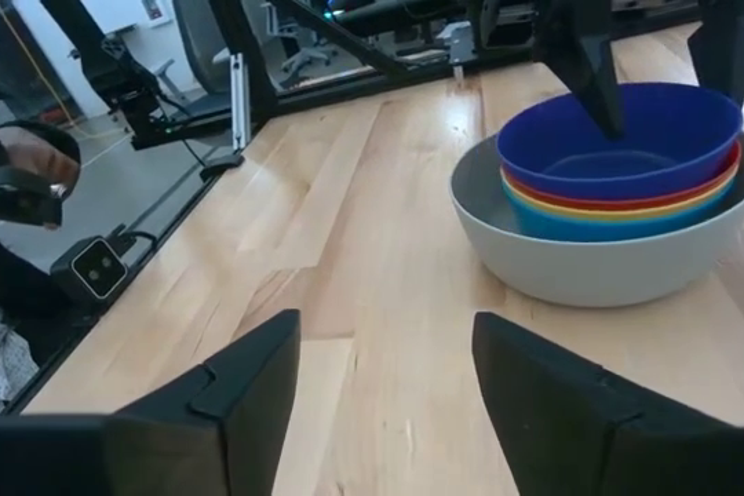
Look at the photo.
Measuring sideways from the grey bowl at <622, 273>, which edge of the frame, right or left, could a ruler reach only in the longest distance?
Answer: left
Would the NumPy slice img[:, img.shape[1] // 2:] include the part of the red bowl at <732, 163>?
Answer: yes
